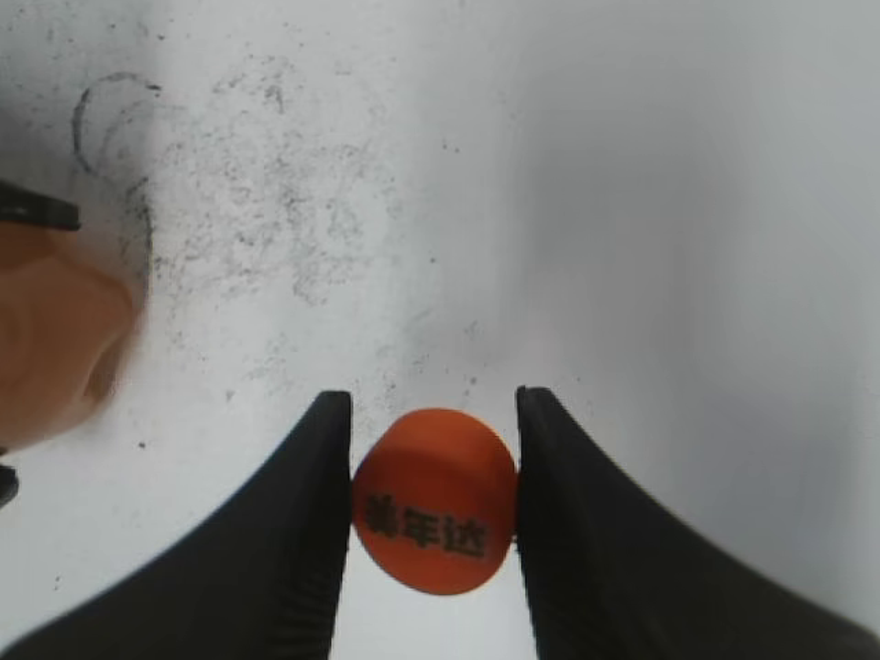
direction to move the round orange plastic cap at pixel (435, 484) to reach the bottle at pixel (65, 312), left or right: left
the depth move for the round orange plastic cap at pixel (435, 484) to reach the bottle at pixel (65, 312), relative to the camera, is farther
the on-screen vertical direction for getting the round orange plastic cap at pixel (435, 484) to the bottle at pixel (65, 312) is up
